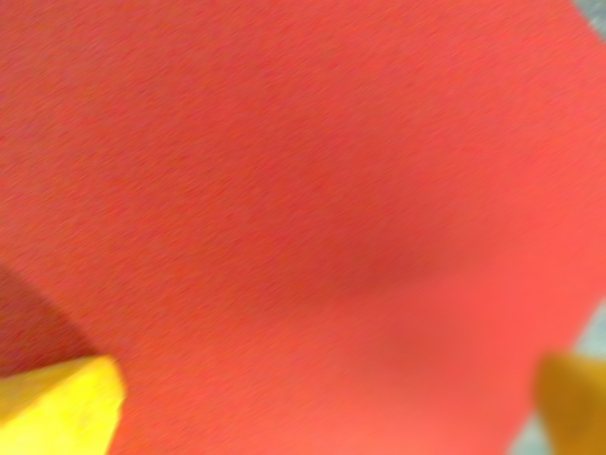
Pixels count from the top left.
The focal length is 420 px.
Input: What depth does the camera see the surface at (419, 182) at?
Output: 11.1 cm
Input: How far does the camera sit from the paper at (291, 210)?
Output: 10.2 cm
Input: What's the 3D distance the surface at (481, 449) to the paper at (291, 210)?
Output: 10.0 cm
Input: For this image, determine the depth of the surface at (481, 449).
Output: 13.1 cm
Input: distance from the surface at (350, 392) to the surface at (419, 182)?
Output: 6.1 cm
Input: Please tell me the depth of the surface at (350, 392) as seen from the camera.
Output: 11.5 cm
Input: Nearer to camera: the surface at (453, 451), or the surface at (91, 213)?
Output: The surface at (91, 213)
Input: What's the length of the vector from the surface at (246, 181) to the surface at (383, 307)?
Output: 5.0 cm
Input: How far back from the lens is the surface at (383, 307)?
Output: 11.4 cm
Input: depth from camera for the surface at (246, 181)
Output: 9.8 cm
